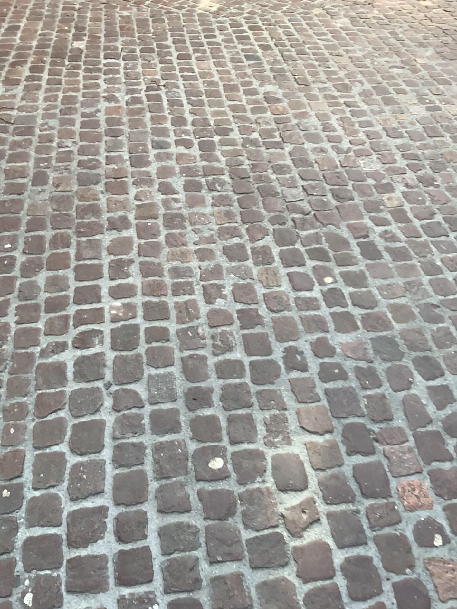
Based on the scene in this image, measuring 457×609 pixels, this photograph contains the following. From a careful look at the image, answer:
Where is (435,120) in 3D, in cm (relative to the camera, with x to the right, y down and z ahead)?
(110, -98, 275)

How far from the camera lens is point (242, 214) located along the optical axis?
2117 millimetres

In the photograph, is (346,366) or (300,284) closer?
(346,366)

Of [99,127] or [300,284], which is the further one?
[99,127]

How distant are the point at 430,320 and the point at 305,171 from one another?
3.08 ft

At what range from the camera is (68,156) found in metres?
2.28

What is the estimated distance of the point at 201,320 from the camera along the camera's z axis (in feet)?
5.71

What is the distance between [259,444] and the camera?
57.4 inches

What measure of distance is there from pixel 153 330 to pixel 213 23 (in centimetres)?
267

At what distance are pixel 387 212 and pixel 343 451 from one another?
114 centimetres

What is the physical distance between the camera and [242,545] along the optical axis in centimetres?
128

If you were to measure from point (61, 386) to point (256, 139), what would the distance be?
156 centimetres

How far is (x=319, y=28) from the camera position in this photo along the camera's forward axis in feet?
11.7

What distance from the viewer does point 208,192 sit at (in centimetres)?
220

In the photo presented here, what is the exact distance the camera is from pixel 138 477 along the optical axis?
1376 mm

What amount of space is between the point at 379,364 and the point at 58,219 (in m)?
1.31

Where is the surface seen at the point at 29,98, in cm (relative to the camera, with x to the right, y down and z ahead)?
(-100, -104, 261)

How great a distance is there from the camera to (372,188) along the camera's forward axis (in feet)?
7.54

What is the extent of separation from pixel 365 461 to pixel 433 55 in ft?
9.68

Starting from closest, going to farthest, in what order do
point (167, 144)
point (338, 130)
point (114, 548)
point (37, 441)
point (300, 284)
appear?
point (114, 548)
point (37, 441)
point (300, 284)
point (167, 144)
point (338, 130)

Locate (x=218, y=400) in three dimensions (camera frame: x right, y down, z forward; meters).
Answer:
(-0.03, 0.29, 1.55)

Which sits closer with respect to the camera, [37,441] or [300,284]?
[37,441]

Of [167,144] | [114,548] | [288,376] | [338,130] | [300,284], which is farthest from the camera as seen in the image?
[338,130]
